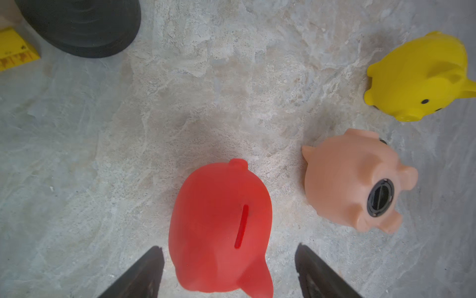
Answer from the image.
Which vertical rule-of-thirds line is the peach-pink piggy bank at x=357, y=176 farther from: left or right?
left
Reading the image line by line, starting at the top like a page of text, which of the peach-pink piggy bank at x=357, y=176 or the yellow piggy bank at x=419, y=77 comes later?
the peach-pink piggy bank
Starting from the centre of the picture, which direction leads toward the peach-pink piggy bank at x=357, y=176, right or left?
right
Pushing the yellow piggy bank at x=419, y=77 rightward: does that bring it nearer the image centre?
no
